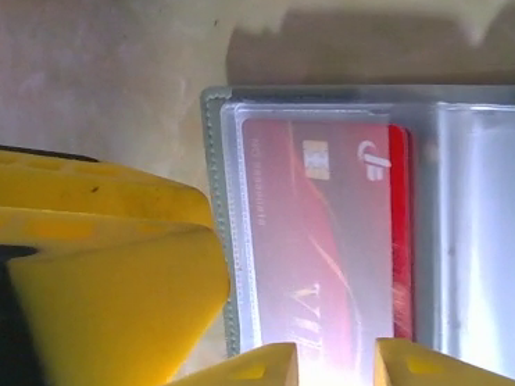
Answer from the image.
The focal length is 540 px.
How far off is the red credit card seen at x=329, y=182 from the hand's fingertips? Approximately 62mm.
